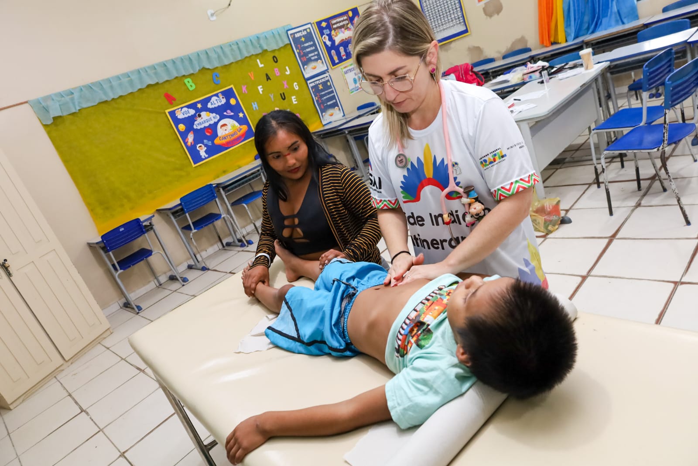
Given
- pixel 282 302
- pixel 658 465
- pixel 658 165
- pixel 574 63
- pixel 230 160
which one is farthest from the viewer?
pixel 230 160

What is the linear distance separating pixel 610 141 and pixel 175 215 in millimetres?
4739

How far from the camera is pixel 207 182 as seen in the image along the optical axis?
549 cm

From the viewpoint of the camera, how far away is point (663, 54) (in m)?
2.84

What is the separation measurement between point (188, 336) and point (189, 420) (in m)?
0.40

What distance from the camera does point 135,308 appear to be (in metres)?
4.40

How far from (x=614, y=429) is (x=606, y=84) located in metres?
4.77

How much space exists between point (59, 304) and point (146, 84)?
2676 millimetres

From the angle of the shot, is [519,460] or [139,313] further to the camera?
[139,313]

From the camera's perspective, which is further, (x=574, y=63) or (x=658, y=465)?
(x=574, y=63)

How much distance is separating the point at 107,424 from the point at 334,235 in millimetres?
2012

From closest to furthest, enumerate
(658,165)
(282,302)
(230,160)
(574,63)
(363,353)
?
1. (363,353)
2. (282,302)
3. (658,165)
4. (574,63)
5. (230,160)

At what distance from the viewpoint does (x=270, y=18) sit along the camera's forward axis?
243 inches

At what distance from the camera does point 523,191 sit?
1153 millimetres

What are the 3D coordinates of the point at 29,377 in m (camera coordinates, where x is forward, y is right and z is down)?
(3.39, -2.55, 1.15)

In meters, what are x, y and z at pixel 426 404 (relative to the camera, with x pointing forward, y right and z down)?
(0.92, 0.17, 0.37)

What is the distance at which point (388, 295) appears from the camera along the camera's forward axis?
4.22 feet

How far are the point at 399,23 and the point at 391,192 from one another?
53cm

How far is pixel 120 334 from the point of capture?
3986mm

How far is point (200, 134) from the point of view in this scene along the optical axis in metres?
5.42

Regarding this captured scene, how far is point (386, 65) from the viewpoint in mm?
1125

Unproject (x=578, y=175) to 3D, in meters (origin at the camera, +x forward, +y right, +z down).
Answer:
(3.88, 2.10, -0.52)

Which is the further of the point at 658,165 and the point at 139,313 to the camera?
the point at 139,313
